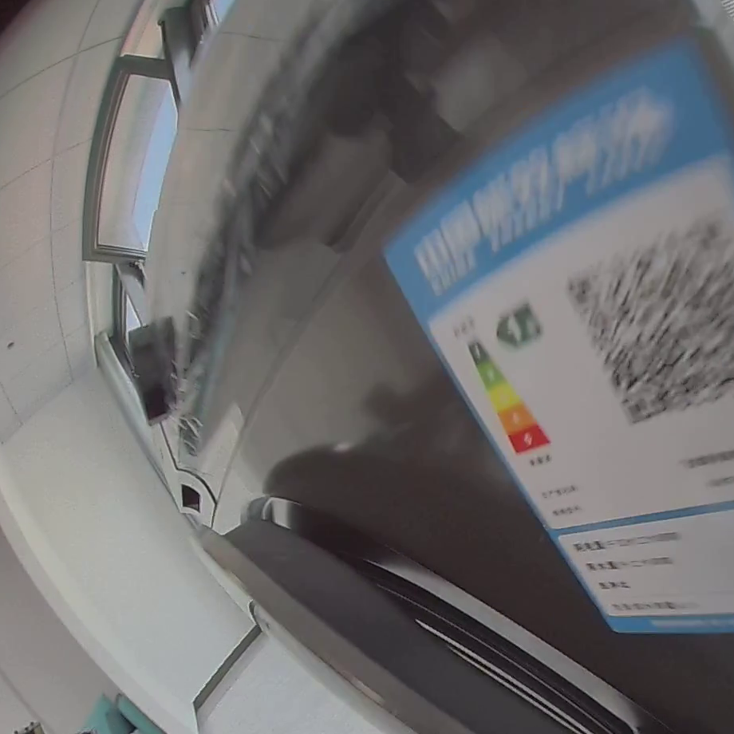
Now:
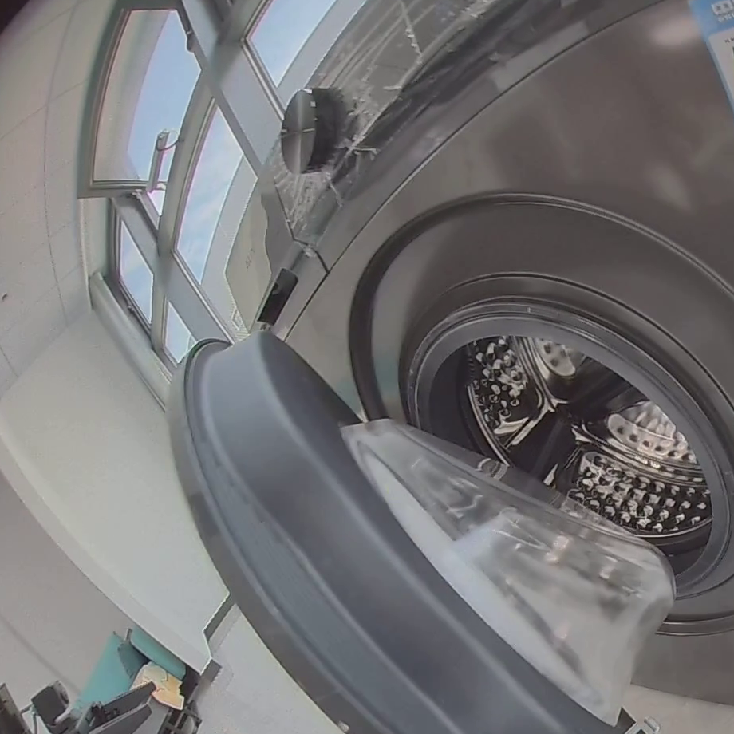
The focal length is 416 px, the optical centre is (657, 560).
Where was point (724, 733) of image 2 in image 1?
out of view
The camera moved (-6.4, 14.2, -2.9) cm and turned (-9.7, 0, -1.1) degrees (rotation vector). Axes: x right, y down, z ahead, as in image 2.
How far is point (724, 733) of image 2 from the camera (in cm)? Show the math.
Match in image 1: out of view, so can't triangulate
Depth ≈ 62.2 cm
